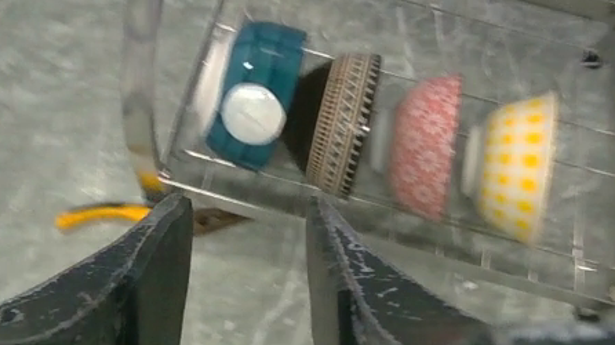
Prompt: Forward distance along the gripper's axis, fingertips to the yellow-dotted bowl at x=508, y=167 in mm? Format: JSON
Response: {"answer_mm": 164}

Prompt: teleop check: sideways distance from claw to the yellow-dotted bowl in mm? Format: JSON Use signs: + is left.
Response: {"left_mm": -168}

